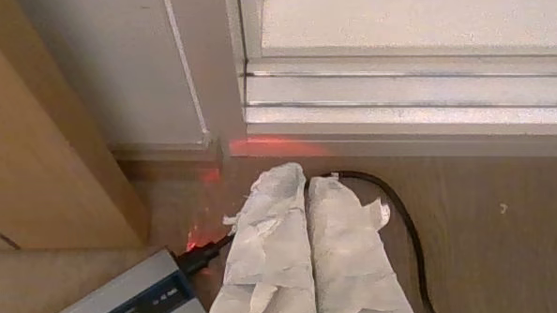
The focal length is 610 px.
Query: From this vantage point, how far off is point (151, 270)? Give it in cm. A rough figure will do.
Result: 68
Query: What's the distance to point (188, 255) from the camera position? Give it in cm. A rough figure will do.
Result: 71
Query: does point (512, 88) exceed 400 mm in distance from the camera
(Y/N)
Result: Y
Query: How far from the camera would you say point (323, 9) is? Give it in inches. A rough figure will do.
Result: 31
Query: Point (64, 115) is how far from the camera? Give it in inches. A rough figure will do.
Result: 19
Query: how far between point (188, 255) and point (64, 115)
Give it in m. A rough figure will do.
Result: 0.29
